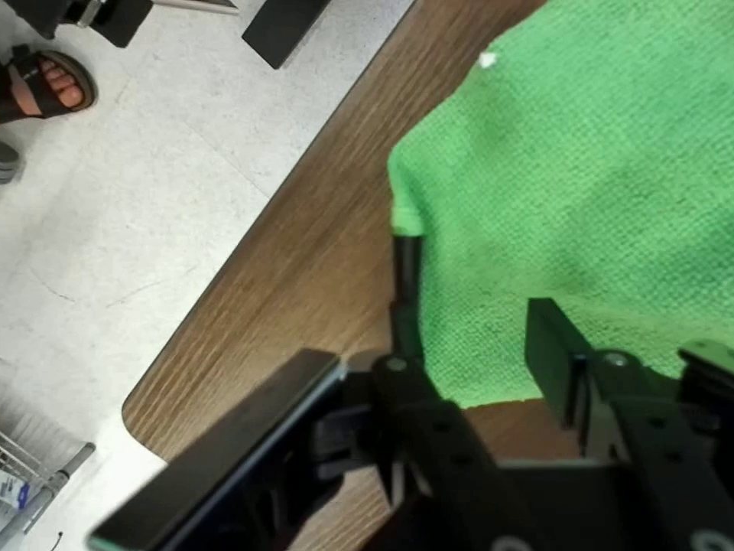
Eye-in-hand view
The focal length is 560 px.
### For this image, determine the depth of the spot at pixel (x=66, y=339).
1243mm.

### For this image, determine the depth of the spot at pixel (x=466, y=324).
150mm.

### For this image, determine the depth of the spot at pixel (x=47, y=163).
1085mm.

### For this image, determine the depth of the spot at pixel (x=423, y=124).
174mm.

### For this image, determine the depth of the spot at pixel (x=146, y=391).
270mm.

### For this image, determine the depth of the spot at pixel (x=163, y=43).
951mm.

